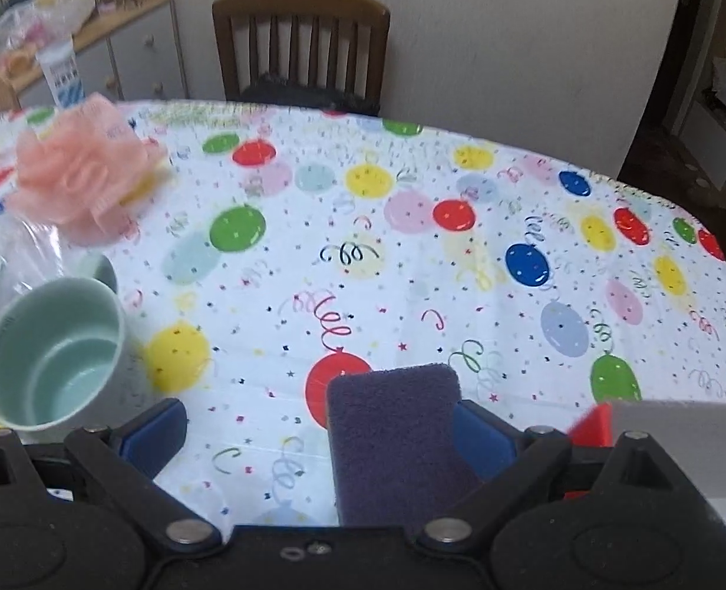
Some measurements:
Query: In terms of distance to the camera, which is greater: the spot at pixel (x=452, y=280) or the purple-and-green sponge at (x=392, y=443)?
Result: My answer is the spot at pixel (x=452, y=280).
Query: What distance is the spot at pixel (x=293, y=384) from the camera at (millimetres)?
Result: The depth is 245 millimetres.
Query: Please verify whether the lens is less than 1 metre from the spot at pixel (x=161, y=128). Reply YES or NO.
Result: YES
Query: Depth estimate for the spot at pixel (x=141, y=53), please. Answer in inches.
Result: Somewhere near 32.2 inches.
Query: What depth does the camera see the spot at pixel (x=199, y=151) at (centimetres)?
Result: Estimated at 39.2 centimetres.
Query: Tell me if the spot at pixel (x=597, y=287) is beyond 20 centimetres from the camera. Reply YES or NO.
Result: YES
